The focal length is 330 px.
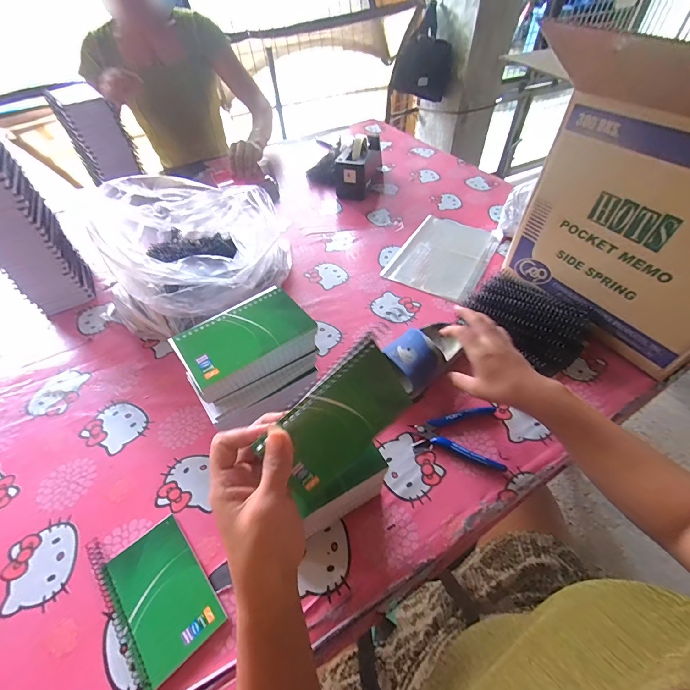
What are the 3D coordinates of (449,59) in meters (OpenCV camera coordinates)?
(0.538, -1.464, 1.727)

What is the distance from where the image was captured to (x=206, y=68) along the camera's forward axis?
106.0cm

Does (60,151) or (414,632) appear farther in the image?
(60,151)

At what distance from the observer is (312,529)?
1.244 feet

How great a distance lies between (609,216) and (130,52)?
1.295 m

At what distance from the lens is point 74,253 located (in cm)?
67.9

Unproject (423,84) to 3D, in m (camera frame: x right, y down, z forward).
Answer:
(0.425, -1.408, 1.819)

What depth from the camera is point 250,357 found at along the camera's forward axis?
1.087 feet

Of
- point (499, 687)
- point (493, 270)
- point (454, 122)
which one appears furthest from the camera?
point (454, 122)

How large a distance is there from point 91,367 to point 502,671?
639mm

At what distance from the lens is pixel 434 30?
168.3 centimetres

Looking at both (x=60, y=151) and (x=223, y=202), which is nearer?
(x=223, y=202)

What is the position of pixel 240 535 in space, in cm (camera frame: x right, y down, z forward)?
(-7.1, 13.0, 22.7)

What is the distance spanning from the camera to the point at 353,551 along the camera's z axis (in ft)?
1.203

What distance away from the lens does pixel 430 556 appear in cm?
35.9

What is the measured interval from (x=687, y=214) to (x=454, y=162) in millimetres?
749

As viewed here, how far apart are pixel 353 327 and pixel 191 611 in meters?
0.424

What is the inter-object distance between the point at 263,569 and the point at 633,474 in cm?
37.0

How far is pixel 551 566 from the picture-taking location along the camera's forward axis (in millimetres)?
478

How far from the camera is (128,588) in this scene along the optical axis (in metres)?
0.347

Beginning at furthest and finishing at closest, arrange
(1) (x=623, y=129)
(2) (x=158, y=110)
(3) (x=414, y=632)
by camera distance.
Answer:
(2) (x=158, y=110) → (3) (x=414, y=632) → (1) (x=623, y=129)

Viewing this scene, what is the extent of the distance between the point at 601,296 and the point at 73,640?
0.767 metres

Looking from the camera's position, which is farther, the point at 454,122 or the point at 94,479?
the point at 454,122
